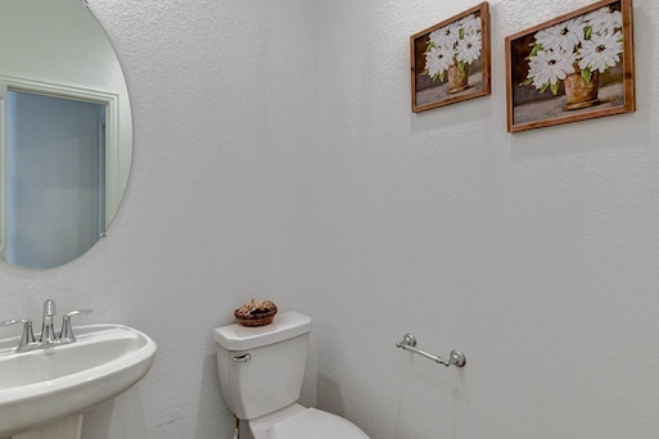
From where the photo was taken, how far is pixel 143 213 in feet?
4.61

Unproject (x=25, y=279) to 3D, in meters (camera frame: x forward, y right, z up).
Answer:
(1.19, -0.96, -0.19)

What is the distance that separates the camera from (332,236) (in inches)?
73.7

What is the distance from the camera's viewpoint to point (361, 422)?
1755 millimetres

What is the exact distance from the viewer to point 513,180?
124 centimetres

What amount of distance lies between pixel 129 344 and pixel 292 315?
697 millimetres

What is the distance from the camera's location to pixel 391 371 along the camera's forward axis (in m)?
1.62

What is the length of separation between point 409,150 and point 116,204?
1.10 metres

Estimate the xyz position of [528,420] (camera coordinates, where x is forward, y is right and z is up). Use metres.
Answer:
(1.22, 0.59, -0.59)

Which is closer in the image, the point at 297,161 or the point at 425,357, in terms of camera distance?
the point at 425,357

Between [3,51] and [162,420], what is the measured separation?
4.52 feet

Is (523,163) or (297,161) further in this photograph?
(297,161)

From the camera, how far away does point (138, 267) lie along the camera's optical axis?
1.40m

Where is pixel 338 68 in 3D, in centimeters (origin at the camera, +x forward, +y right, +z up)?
(181, 4, 71)

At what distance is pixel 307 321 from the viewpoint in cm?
168

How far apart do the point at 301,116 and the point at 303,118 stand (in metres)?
0.02

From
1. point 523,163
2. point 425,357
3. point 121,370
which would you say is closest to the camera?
point 121,370

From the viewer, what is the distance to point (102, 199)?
1.33 m

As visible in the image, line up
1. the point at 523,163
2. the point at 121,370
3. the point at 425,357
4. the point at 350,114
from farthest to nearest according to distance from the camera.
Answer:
the point at 350,114
the point at 425,357
the point at 523,163
the point at 121,370

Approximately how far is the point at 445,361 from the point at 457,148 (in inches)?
29.2

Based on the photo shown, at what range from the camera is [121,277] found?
53.7 inches

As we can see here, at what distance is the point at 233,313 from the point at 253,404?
1.18 feet

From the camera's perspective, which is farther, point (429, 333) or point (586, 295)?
point (429, 333)
